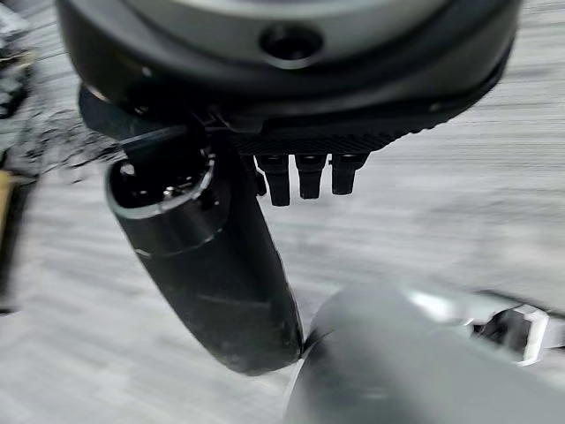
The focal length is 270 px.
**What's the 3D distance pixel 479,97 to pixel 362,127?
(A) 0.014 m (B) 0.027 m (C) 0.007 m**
B

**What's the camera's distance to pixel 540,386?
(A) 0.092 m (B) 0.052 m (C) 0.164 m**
C

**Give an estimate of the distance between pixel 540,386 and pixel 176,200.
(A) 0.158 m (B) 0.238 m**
B

